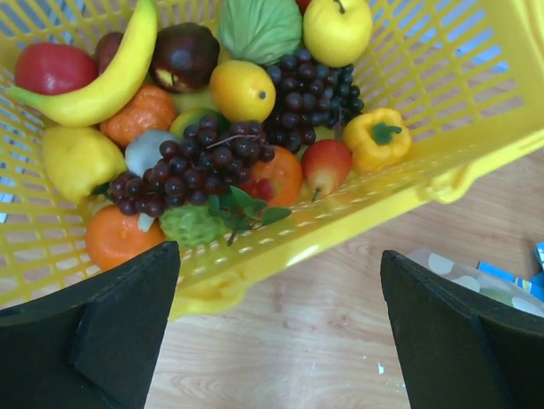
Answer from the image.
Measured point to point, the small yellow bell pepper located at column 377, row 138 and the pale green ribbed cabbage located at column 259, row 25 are 18.0 centimeters apart.
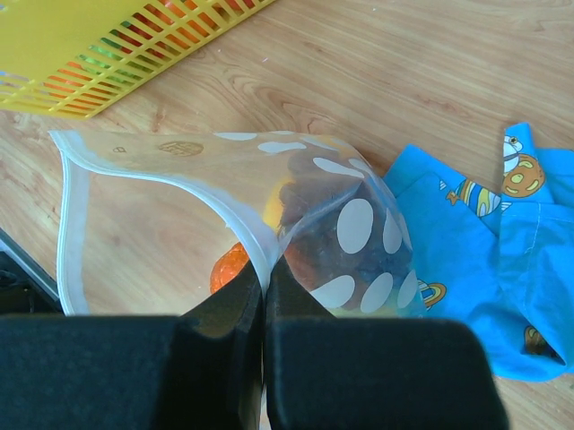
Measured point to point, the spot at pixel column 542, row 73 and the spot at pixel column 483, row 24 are 6.8 centimeters apart.
